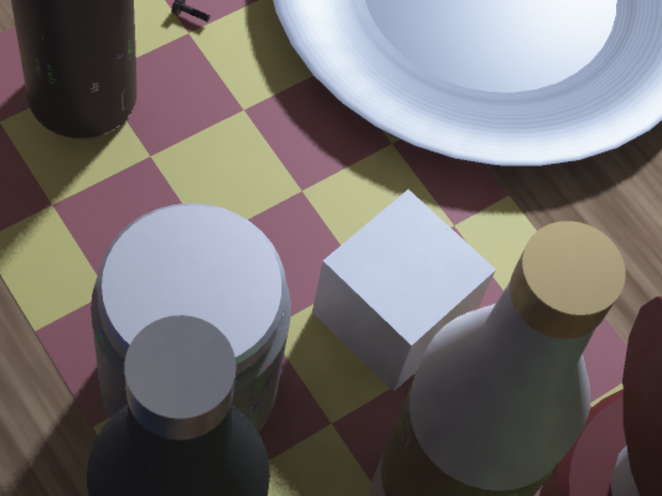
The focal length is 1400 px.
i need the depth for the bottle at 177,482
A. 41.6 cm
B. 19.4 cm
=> A
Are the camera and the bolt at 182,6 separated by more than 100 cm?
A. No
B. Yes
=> A
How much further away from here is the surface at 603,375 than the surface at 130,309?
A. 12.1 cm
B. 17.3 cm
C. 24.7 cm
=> A
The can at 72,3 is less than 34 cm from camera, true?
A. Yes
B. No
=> B
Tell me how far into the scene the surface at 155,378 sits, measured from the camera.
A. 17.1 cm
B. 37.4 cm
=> B
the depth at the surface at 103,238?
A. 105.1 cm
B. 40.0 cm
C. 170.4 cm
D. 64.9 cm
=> D
